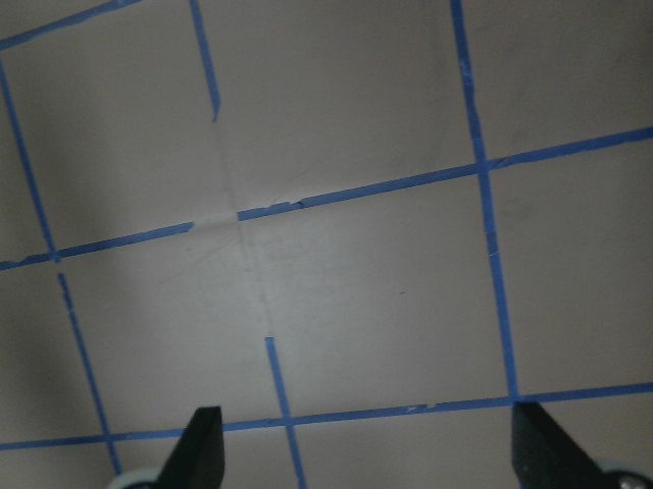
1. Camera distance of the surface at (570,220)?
44 cm or so.
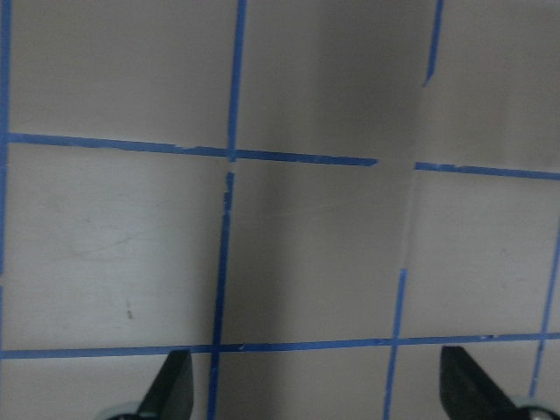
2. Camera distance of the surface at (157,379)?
12 cm or so.
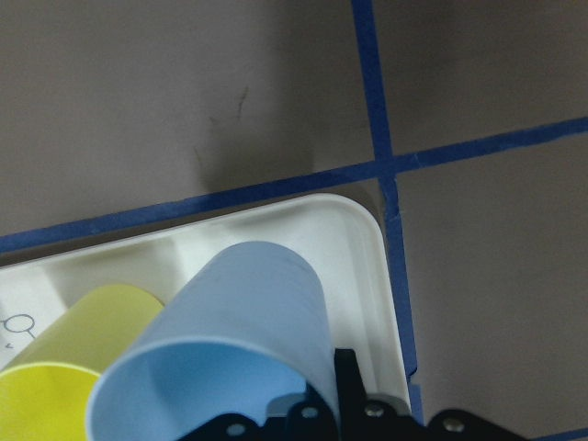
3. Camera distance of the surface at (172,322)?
14 cm or so.
